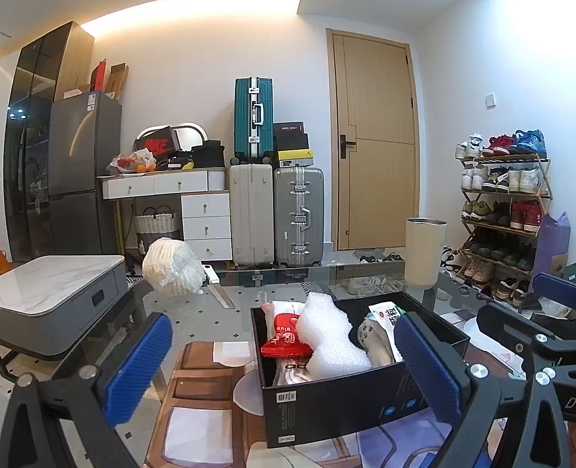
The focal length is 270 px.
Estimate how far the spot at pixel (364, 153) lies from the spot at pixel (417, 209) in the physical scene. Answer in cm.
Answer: Around 79 centimetres, point to point.
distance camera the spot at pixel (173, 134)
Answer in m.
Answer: It's about 1.90 metres away.
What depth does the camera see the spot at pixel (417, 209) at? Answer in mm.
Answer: 2440 millimetres.
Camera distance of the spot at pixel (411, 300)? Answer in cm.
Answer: The spot at pixel (411, 300) sits about 26 centimetres away.
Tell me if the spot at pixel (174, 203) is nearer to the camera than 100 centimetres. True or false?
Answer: False.
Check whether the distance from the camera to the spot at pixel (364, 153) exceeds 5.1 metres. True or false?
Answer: False.
